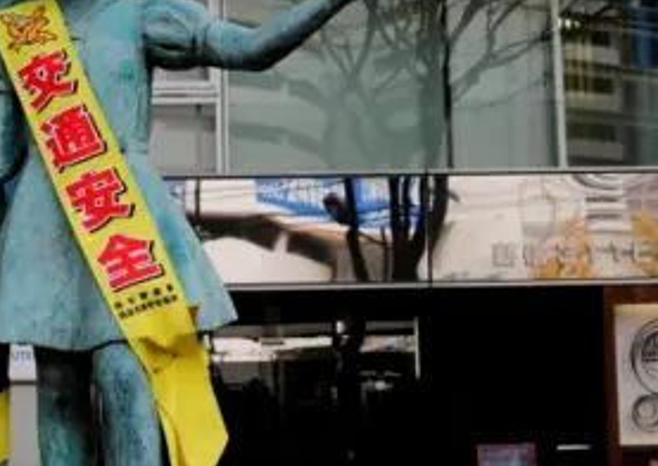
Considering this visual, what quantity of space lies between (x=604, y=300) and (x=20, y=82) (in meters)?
9.97

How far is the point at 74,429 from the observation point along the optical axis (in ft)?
12.1

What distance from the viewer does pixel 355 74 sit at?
42.8 ft

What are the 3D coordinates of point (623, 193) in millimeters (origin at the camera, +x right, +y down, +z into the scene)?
(2852, -374, 12138)

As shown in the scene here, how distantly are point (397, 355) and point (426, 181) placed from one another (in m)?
4.44

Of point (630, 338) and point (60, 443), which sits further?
point (630, 338)

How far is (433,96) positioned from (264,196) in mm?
2418

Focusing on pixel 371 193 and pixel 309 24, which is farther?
pixel 371 193

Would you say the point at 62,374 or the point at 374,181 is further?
the point at 374,181

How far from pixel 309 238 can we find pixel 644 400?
3967 millimetres

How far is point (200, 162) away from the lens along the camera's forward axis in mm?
12510

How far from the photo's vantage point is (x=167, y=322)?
3.46 m

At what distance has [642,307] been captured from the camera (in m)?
12.9

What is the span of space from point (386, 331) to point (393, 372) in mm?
534

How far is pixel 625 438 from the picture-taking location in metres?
12.7

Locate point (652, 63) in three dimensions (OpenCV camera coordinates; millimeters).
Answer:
(3429, -1808, 13408)

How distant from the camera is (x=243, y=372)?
50.7 feet

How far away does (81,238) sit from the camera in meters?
3.47

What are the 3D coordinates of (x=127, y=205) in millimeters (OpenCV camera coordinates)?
(-597, -81, 3520)

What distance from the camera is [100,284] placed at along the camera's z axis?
11.3 ft

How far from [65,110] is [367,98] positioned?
960 centimetres
